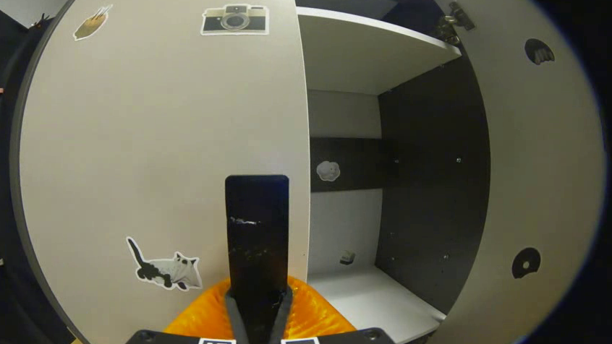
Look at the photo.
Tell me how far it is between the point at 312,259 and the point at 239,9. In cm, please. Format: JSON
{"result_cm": 50.1}
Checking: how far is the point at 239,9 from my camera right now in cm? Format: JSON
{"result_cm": 13.1}
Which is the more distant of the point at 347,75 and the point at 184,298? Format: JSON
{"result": "point at 347,75"}
